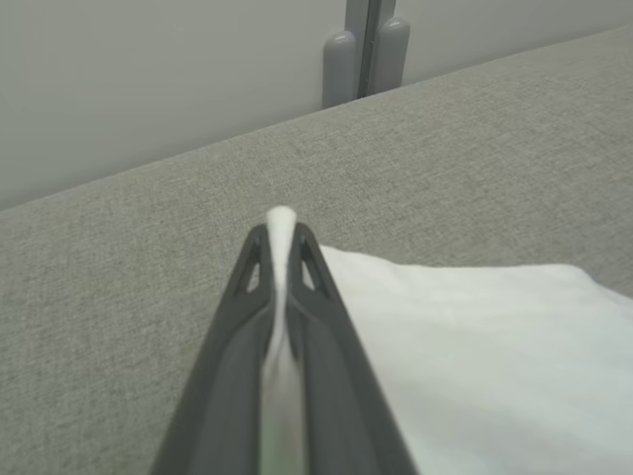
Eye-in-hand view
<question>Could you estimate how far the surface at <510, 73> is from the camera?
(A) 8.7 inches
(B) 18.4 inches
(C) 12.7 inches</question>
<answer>(A)</answer>
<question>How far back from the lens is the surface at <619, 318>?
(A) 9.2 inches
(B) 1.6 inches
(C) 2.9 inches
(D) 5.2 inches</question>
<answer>(D)</answer>
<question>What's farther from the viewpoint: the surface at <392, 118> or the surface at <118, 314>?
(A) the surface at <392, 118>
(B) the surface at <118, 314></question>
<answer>(A)</answer>
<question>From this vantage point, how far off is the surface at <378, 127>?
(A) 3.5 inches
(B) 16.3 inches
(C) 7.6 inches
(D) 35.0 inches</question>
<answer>(C)</answer>
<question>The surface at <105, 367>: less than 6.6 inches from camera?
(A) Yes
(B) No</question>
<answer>(A)</answer>
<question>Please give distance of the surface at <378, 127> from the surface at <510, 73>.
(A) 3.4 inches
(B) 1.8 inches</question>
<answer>(A)</answer>
